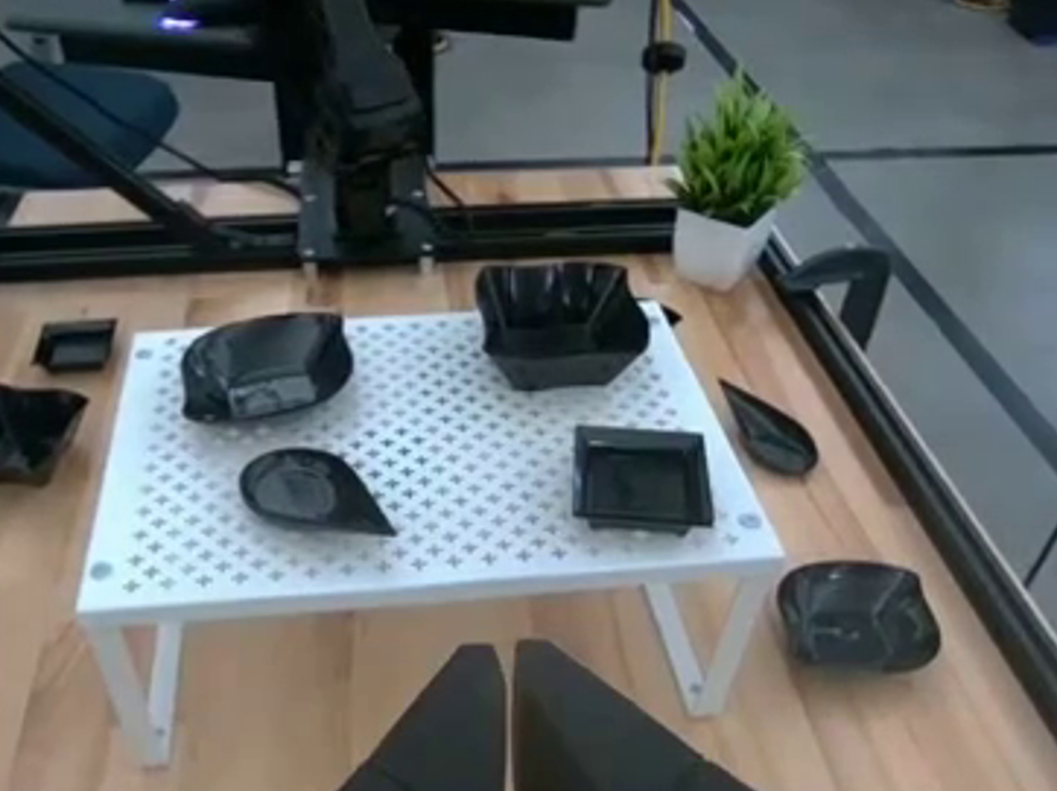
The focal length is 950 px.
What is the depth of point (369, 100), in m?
0.755
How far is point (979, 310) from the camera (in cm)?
236.0
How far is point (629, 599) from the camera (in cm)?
59.4
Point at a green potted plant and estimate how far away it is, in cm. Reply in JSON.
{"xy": [740, 159], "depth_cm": 75.8}
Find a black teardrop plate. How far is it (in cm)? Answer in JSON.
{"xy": [305, 494], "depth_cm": 43.6}
